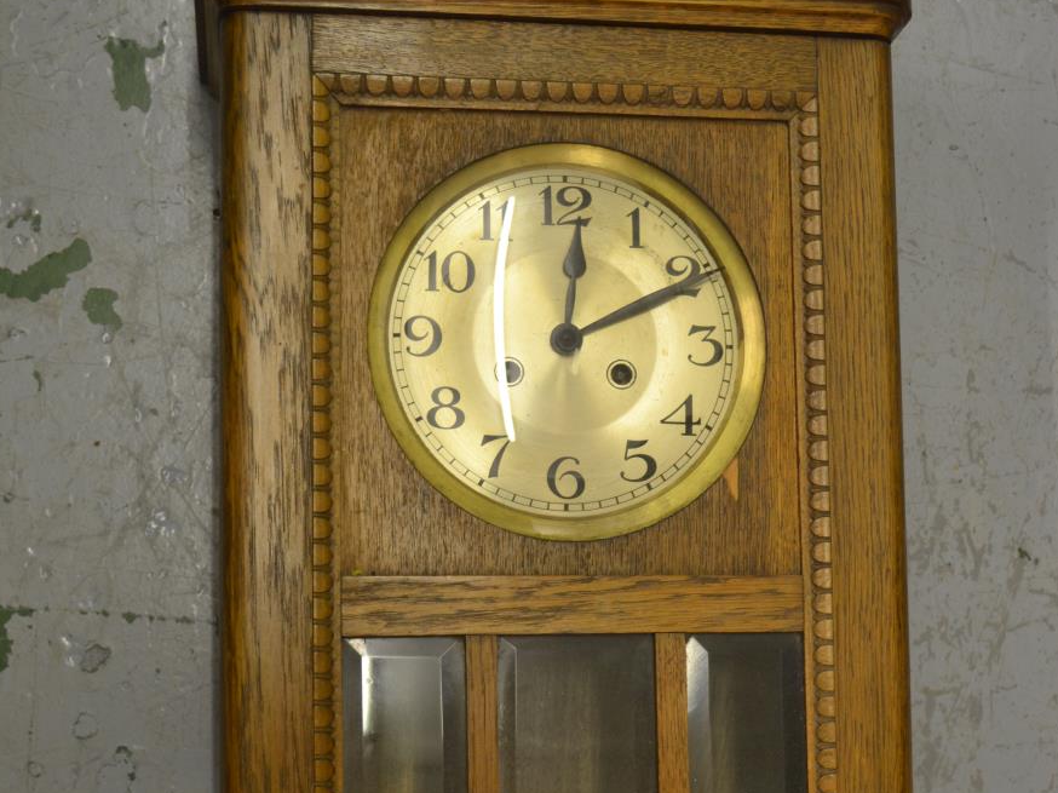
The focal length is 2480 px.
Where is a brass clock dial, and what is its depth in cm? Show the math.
Position in the image: (567, 342)
Endpoints: (418, 204), (716, 476)
Span in pixels = √((716 − 418)² + (476 − 204)²) = 403 px
Physical span ≈ 19.5 cm
Distance = focal length × physical span ÷ span in pixels = 2480 × 19.5 ÷ 403 = 120.0 cm
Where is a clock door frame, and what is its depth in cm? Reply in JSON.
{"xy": [476, 601], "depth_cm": 117.7}
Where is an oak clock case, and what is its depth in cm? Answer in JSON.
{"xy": [556, 619], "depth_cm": 118.1}
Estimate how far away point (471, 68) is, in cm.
119.1
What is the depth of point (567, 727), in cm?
118.3
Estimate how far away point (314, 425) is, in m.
1.170
